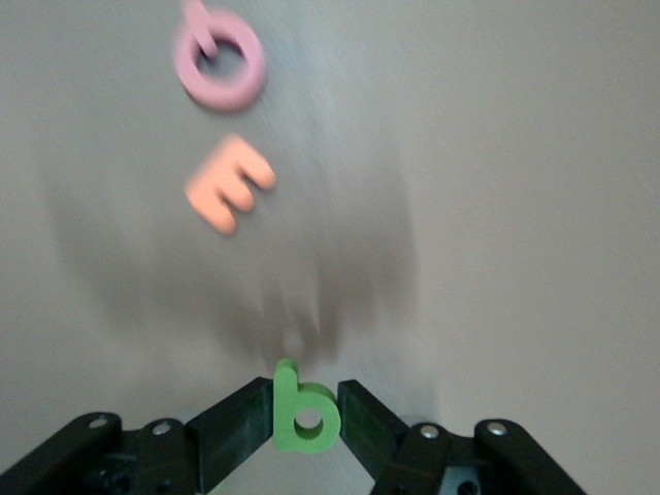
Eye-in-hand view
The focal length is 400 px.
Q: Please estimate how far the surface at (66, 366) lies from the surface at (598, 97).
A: Somewhere around 24.2 centimetres.
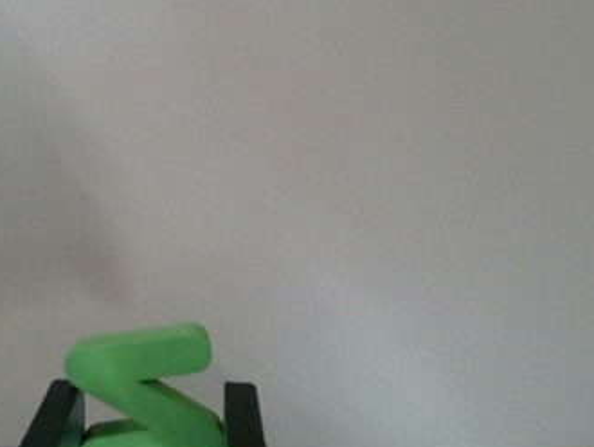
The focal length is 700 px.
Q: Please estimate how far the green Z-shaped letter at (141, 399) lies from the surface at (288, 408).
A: Somewhere around 8.4 centimetres.
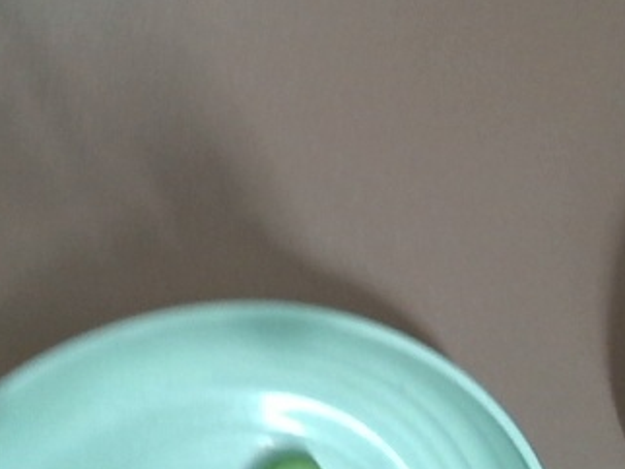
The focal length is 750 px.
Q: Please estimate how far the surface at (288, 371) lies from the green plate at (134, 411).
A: Somewhere around 4.3 centimetres.
